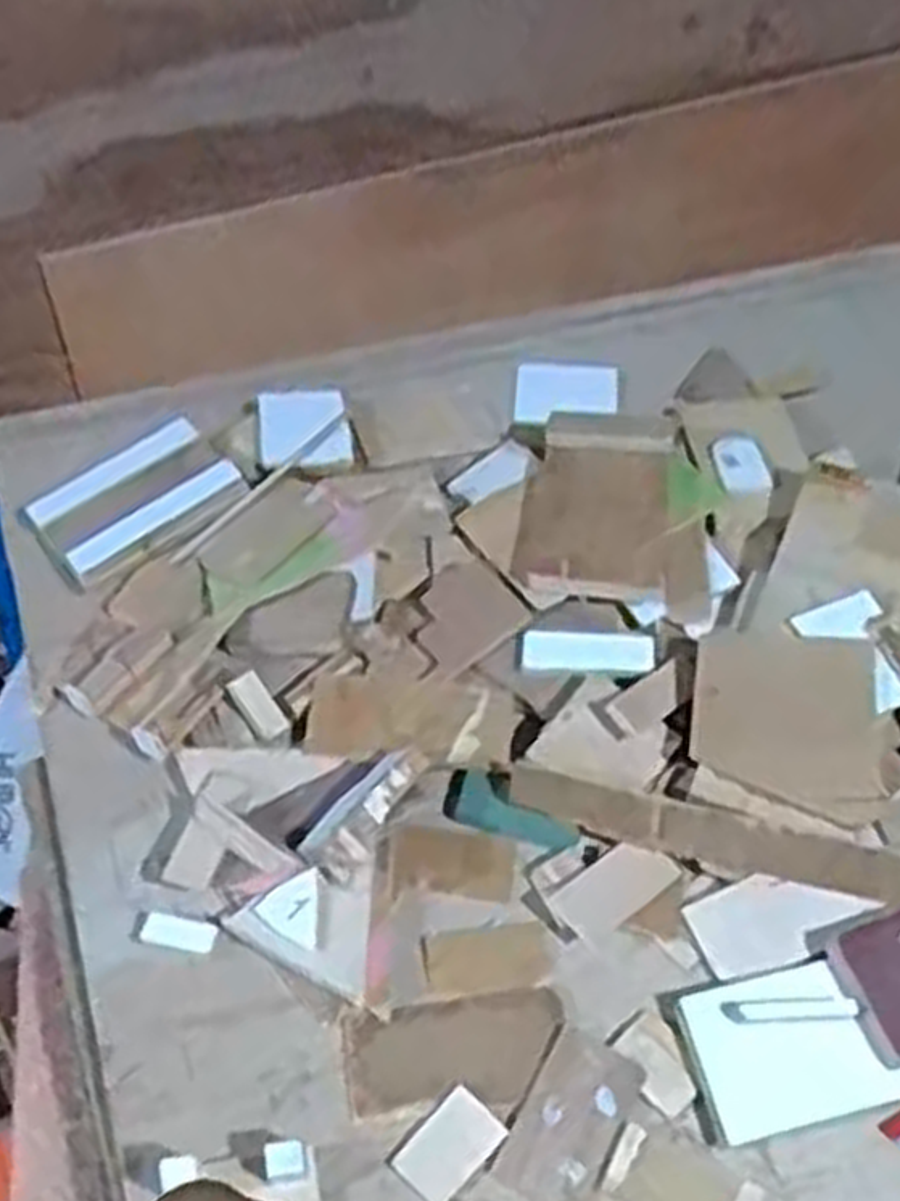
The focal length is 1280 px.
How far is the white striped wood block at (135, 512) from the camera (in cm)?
98.6
